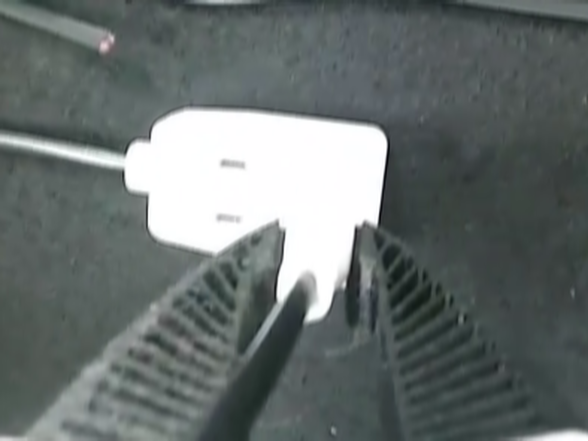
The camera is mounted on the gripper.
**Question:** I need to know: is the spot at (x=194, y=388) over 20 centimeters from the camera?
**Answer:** Nope.

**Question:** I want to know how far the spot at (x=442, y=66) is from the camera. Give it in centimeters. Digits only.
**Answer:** 14.3

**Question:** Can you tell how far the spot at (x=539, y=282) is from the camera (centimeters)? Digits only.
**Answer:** 15.4

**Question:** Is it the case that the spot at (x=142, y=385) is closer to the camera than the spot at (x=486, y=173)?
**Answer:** Yep.

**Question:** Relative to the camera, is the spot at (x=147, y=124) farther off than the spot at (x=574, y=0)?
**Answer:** Yep.

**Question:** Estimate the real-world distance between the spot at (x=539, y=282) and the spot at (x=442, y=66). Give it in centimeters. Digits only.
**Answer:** 5.6

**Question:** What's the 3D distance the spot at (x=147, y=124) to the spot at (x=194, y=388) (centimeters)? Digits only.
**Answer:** 8.0

